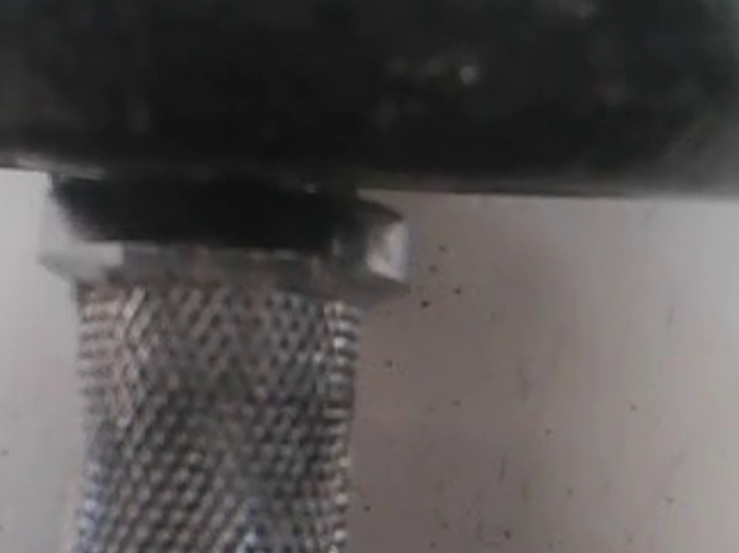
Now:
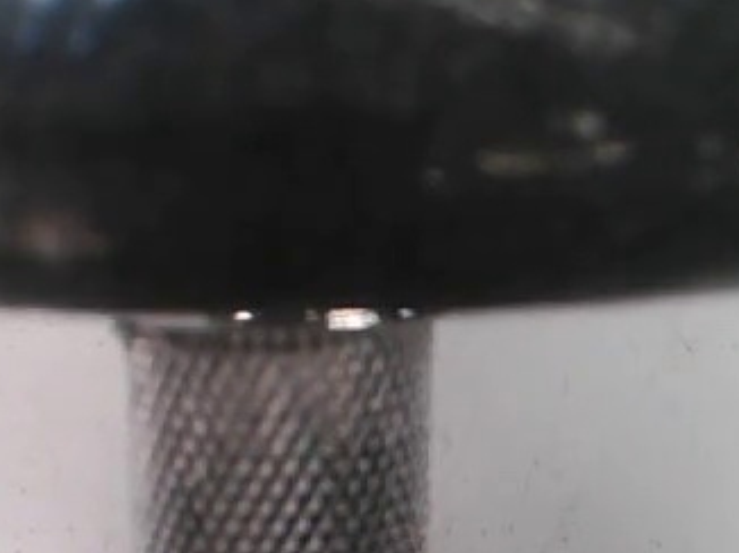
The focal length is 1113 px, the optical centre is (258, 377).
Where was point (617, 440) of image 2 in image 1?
[735, 378]
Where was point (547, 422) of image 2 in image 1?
[647, 357]
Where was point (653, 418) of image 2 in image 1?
out of view
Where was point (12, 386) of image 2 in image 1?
out of view
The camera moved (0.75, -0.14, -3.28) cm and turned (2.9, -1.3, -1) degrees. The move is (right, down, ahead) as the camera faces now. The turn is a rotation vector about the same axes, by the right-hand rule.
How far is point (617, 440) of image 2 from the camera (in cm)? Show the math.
In image 1: (735, 378)
Lens distortion: small
Without the rotation = (735, 378) rotated by (-2.9, 1.3, 1) degrees = (765, 443)
Disparity in x = 765 - 617 = 148 px
Pixels from centre = 765 - 258 = 507 px
Depth = (focal length * move right - pixels from centre * move ahead) / disparity = (1113 * 0.75 - 507 * (-3.28)) / 148 = (834.75 - (-1662.96)) / 148 = 2497.71 / 148 = 16.9 cm
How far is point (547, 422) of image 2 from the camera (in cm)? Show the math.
In image 1: (647, 357)
Lens distortion: small
Without the rotation = (647, 357) rotated by (-2.9, 1.3, 1) degrees = (676, 420)
Disparity in x = 676 - 547 = 129 px
Pixels from centre = 676 - 258 = 418 px
Depth = (focal length * move right - pixels from centre * move ahead) / disparity = (1113 * 0.75 - 418 * (-3.28)) / 129 = (834.75 - (-1371.04)) / 129 = 2205.79 / 129 = 17.1 cm
